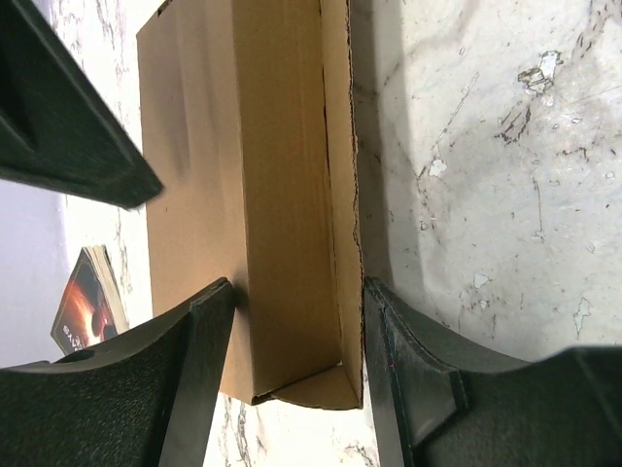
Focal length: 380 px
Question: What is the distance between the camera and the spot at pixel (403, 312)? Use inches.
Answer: 4.1 inches.

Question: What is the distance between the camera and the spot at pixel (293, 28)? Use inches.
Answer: 6.0 inches.

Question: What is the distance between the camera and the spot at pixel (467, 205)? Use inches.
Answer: 5.4 inches.

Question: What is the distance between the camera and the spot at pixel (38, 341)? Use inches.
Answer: 20.6 inches.

